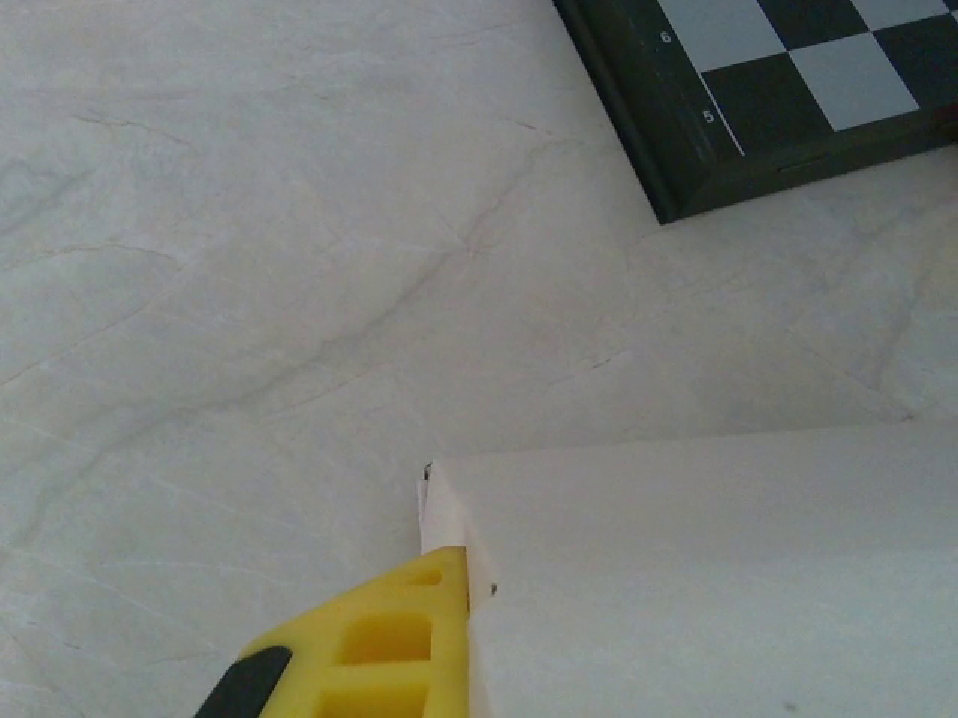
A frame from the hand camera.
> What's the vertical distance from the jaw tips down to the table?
11.9 cm
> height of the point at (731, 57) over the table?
4.0 cm
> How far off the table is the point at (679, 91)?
4.0 cm
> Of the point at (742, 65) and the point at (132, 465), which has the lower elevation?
the point at (132, 465)
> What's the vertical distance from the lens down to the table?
21.8 cm
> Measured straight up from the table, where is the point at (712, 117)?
4.0 cm
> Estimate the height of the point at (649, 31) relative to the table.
4.0 cm
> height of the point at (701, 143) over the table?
4.1 cm
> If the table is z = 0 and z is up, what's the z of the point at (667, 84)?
4.0 cm
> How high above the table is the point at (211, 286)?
0.0 cm
